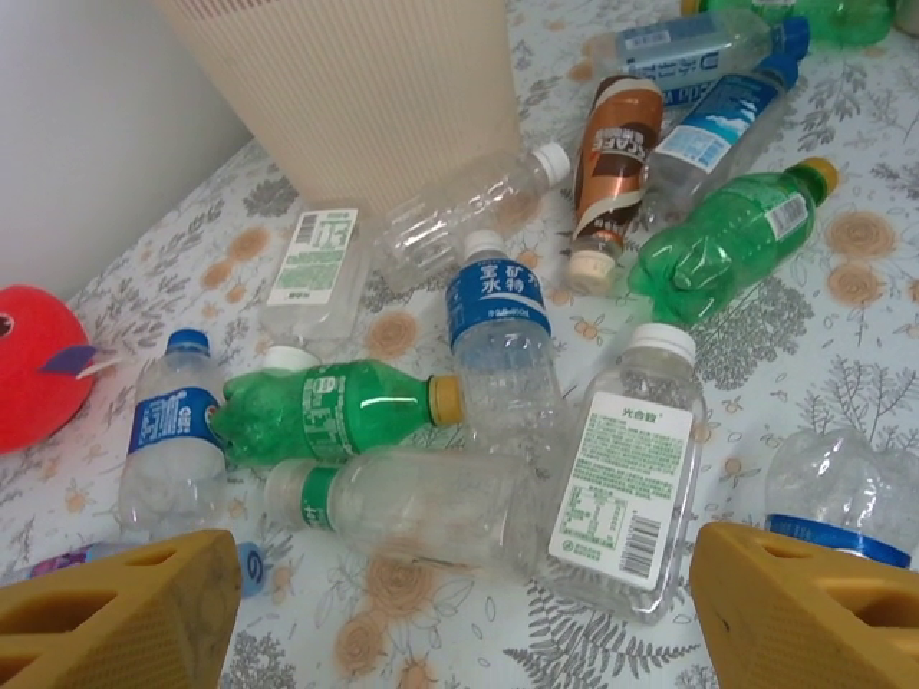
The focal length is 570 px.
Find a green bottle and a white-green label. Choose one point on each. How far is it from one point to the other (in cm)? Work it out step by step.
Green bottle: pixel (694, 266), depth ≈ 31.5 cm
White-green label: pixel (613, 517), depth ≈ 27.9 cm
Offset across the image ≈ 14.1 cm
Depth offset = 31.5 − 27.9 = 3.6 cm
Straight-line distance = √(offset across the image² + depth offset²) = √(14.1² + 3.6²) = 14.6 cm
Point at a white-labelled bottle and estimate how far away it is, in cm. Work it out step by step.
Position in the image: (626, 488)
Edge pixels: (599, 607), (670, 326)
Size in the image = √((670 − 599)² + (607 − 326)²) = 290 px
True size ≈ 15.7 cm
Distance from the camera = focal length × true size ÷ size in the image = 570 × 15.7 ÷ 290 = 30.9 cm
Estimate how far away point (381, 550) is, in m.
0.298
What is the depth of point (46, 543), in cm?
40.9
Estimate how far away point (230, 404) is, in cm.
36.7
